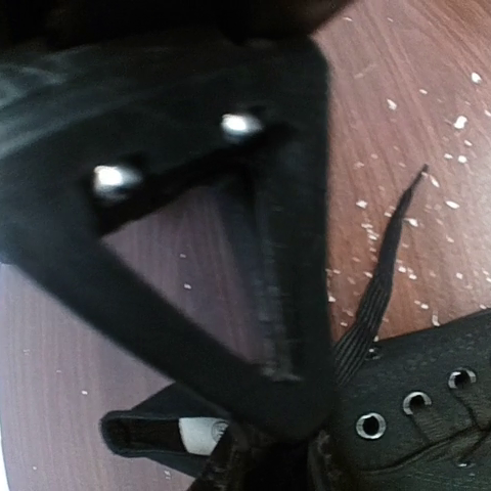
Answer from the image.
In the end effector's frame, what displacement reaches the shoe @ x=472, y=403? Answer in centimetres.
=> 6.1 right / 0.8 up / 0.0 forward
